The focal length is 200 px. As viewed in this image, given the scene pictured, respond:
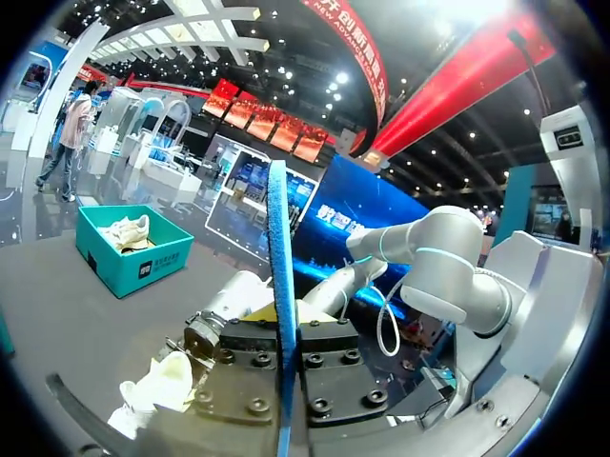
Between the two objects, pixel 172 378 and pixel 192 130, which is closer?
pixel 172 378

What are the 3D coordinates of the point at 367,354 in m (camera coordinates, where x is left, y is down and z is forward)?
(-0.808, 1.477, 1.912)

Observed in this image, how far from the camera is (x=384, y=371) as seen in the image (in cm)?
165.7

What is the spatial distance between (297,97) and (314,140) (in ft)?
5.393

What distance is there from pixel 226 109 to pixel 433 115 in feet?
21.095

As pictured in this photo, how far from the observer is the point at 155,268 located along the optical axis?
50.6cm

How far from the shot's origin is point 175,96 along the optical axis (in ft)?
13.741

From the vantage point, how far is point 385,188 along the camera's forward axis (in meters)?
2.108

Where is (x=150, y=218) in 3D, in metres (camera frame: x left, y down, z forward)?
(0.637, -0.040, 0.700)

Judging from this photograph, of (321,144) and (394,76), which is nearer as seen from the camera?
(394,76)

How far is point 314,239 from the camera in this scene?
2.277 metres

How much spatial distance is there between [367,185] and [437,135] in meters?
4.292

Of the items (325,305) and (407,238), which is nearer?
(407,238)

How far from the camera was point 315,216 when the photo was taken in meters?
2.242

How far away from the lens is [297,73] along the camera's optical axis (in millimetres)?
4585

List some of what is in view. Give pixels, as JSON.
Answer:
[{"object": "shoe", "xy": [157, 386]}, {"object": "insole", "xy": [278, 248]}]

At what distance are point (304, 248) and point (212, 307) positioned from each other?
1.927 metres

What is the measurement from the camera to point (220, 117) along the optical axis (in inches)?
235.47
